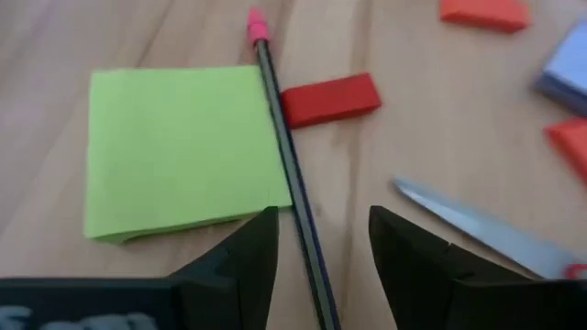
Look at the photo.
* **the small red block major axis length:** 0.05 m
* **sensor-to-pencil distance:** 0.13 m
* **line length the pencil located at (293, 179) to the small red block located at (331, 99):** 0.05 m
